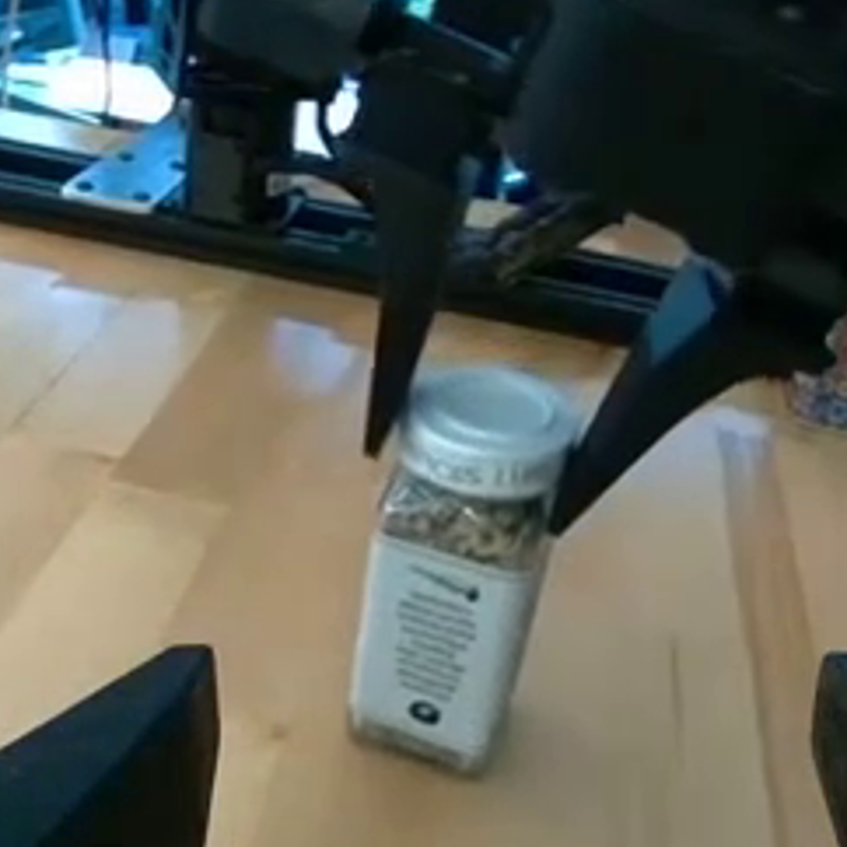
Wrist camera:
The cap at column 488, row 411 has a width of 40 mm.
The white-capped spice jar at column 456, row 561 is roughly 42 mm across.
